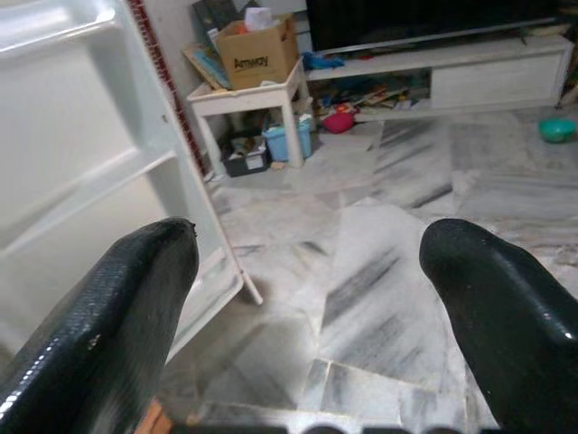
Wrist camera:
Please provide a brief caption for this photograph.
Gripper's view of a cluttered living space
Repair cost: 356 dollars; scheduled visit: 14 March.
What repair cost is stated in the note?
The stated repair cost is 356 dollars.
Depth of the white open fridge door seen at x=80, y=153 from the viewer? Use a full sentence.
The white open fridge door seen at x=80, y=153 is at a depth of 54.0 centimeters.
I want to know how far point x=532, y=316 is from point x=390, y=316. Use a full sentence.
A straight line from point x=532, y=316 to point x=390, y=316 would be 98.0 centimeters long.
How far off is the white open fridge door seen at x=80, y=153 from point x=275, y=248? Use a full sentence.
Between point x=275, y=248 and the white open fridge door seen at x=80, y=153, the distance is 82.8 centimeters.
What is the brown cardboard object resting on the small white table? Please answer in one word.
Box
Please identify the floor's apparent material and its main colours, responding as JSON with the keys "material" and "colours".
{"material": "marble", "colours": ["white", "grey"]}
